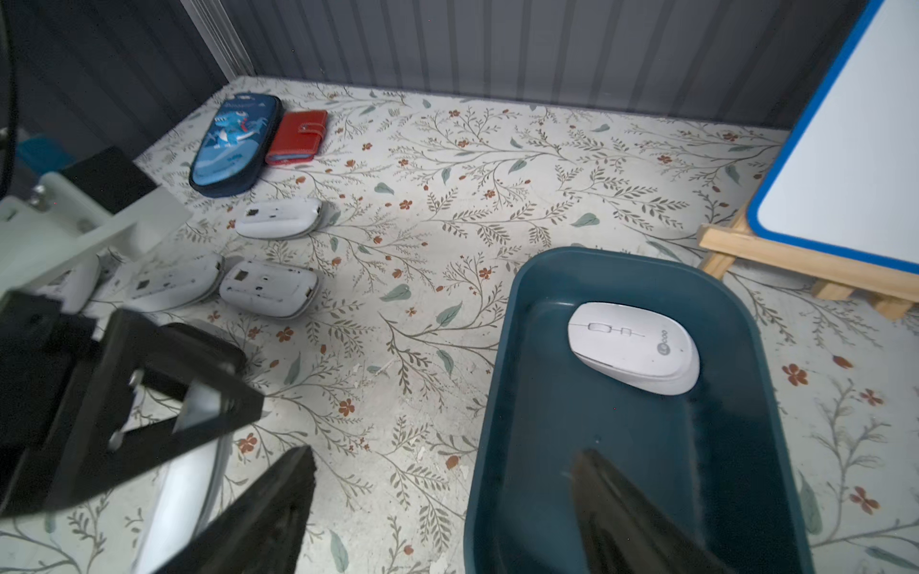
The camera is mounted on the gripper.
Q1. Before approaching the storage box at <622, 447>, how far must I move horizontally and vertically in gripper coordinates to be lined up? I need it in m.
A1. It's 0.132 metres right and 0.124 metres down in the gripper's frame.

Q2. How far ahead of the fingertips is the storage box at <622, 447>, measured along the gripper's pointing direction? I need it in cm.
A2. Around 10.3 centimetres forward.

